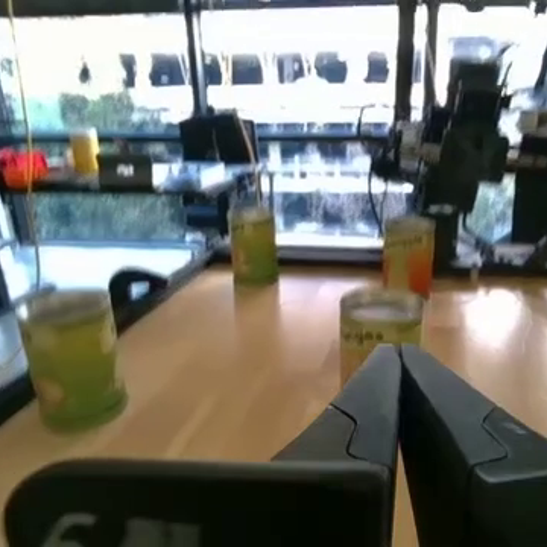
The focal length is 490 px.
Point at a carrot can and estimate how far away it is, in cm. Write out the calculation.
Position in the image: (409, 230)
Edges: (383, 256), (432, 256)
Size in pixels = 432 − 383 = 49 px
Actual size ≈ 6.3 cm
Distance = focal length × actual size / size in pixels = 490 × 6.3 / 49 = 63.0 cm
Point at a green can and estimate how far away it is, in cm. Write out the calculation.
Position in the image: (67, 328)
Edges: (60, 290), (87, 427)
Size in pixels = √((87 − 60)² + (427 − 290)²) = 140 px
Actual size ≈ 11.5 cm
Distance = focal length × actual size / size in pixels = 490 × 11.5 / 140 = 40.2 cm
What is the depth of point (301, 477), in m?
0.035
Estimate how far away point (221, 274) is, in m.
0.758
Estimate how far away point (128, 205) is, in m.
3.562
